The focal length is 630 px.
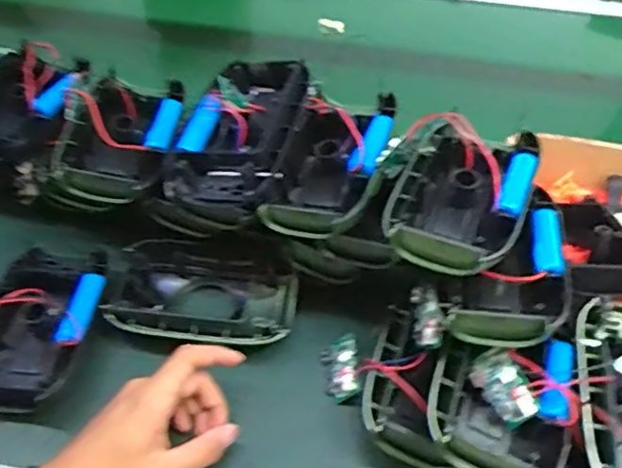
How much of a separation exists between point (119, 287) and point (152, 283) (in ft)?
0.105

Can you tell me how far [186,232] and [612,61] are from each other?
895 millimetres

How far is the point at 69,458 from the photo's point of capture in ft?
1.439

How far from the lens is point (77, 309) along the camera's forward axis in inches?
21.08

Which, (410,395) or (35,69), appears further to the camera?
(35,69)

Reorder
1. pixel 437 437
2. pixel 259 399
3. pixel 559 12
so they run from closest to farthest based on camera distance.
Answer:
pixel 437 437 < pixel 259 399 < pixel 559 12

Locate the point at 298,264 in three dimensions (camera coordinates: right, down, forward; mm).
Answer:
(-11, 27, 550)

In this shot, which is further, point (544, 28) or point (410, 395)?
point (544, 28)

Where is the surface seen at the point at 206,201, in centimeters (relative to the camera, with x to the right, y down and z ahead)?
(-8.8, -2.7, 53.1)

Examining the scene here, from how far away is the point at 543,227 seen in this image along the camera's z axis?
499 millimetres

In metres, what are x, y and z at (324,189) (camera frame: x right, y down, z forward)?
(0.012, -0.040, 0.566)

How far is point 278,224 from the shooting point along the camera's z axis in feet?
1.710

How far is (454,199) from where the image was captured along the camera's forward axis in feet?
1.660

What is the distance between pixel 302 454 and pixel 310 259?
0.530 feet

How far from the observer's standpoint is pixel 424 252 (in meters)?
0.460

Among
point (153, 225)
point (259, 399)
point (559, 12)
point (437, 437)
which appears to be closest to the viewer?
point (437, 437)

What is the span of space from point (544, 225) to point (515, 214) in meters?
0.047

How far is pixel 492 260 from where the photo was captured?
44.7 cm

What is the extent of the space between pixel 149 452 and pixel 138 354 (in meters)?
0.115

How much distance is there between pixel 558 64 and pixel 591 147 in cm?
57.5

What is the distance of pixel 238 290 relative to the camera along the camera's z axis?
59.0 centimetres

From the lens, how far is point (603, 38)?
1.116m

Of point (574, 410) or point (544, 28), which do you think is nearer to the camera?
point (574, 410)
